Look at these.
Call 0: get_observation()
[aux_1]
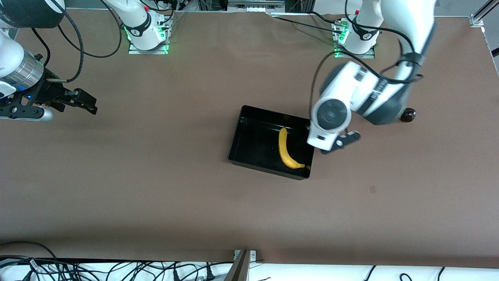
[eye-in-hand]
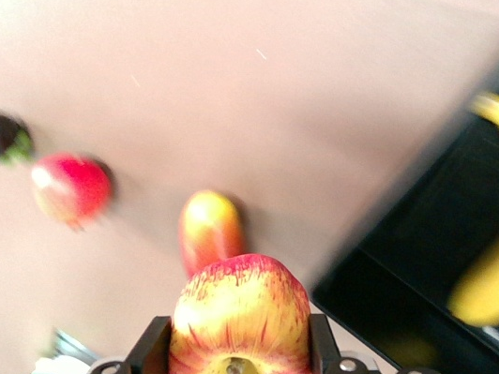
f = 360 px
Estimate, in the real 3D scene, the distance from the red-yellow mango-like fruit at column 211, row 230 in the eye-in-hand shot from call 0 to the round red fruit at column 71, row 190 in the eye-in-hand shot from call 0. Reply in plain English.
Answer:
Around 16.4cm, point to point.
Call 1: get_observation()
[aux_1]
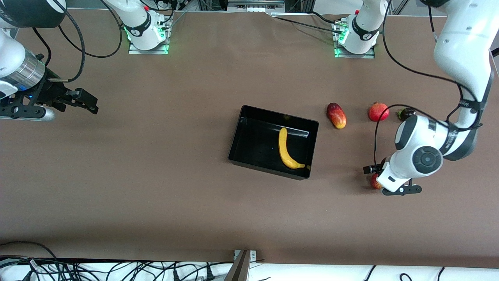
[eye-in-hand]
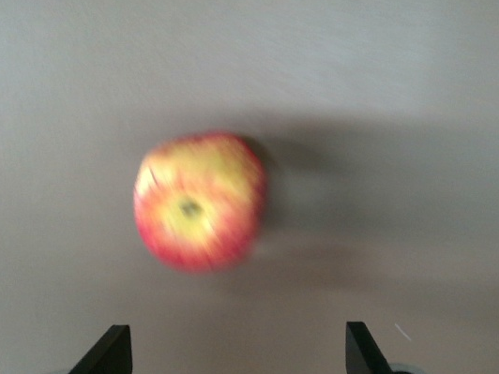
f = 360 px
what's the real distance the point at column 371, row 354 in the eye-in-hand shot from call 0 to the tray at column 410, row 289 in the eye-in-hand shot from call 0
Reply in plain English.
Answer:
About 9.9cm, straight-line.
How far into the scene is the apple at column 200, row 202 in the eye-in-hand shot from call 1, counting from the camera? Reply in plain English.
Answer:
I'd say 16.3cm.
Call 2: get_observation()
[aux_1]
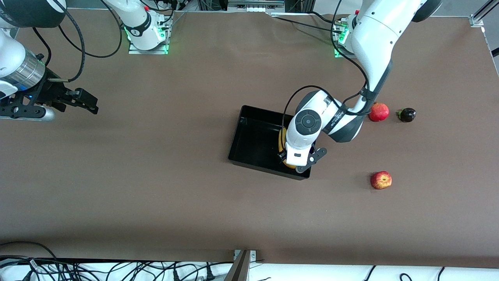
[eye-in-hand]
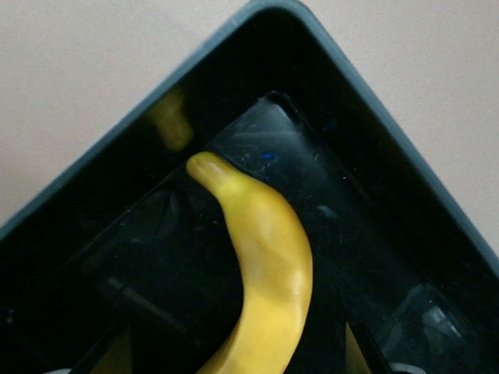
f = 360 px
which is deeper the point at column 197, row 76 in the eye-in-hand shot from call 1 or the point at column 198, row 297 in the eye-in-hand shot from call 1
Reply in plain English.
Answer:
The point at column 198, row 297 in the eye-in-hand shot from call 1 is farther.
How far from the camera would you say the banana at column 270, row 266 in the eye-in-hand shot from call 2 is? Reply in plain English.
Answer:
Around 18.5cm.
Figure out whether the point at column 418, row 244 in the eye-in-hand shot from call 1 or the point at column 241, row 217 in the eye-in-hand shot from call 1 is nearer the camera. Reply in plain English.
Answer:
I'd say the point at column 241, row 217 in the eye-in-hand shot from call 1.
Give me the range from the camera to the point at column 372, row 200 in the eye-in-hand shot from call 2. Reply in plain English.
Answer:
Maybe 19.7cm.
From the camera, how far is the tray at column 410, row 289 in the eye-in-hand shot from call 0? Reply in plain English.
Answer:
33.7cm, roughly.
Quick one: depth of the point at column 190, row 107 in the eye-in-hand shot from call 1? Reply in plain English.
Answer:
Roughly 21.3cm.
